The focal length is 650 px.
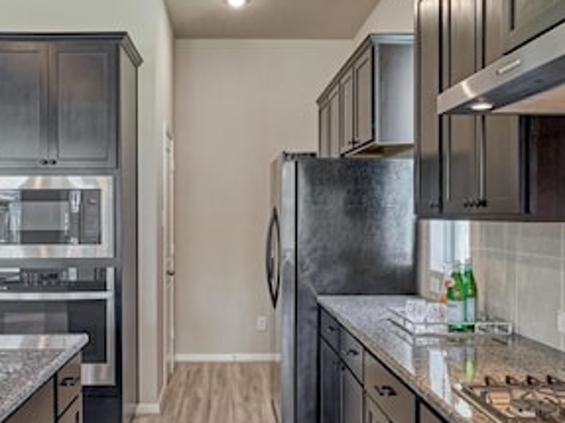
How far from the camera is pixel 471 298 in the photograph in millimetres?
2742

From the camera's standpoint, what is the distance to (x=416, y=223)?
13.1 ft

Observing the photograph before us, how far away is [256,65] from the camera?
6121 millimetres

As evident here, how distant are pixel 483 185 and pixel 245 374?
3.87 metres

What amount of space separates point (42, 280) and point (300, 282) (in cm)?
156

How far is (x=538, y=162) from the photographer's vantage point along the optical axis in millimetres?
1975

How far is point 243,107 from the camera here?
6094 mm

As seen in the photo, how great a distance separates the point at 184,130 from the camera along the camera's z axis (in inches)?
238

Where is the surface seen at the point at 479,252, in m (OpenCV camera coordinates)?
(0.92, 0.20, 3.11)

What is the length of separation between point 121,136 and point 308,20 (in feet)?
7.58

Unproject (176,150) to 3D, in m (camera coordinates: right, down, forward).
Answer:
(-1.00, -0.57, 6.02)

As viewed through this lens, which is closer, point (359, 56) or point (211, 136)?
point (359, 56)

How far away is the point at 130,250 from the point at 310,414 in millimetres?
1555

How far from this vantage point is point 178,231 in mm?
6018

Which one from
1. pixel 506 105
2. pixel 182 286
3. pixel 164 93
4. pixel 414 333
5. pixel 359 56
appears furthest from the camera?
pixel 182 286

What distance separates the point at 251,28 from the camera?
5.74 m

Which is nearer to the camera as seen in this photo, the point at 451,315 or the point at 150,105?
the point at 451,315

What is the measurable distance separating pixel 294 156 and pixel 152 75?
1330 mm

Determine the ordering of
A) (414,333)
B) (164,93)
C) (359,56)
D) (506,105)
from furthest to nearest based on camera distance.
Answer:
1. (164,93)
2. (359,56)
3. (414,333)
4. (506,105)

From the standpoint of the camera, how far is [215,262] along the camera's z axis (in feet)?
19.8

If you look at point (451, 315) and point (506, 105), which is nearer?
point (506, 105)

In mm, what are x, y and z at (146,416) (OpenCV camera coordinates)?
(-957, 1434, 4457)

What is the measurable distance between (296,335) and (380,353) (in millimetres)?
1599
